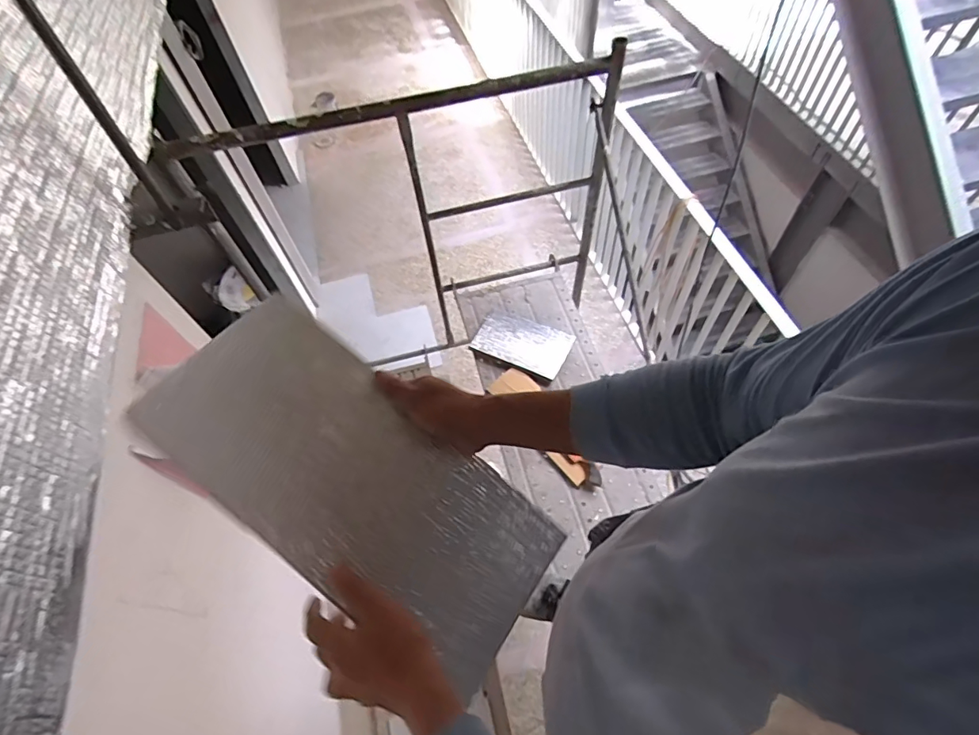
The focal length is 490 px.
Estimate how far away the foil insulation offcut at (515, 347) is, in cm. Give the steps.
Edge pixels: (481, 325), (565, 361)
Physical size ≈ 31.3 cm
Size in the image = sqrt((565 - 481)^2 + (361 - 325)^2) = 91 px
Distance from the camera = focal length * physical size / size in the image = 490 * 31.3 / 91 = 168.5 cm
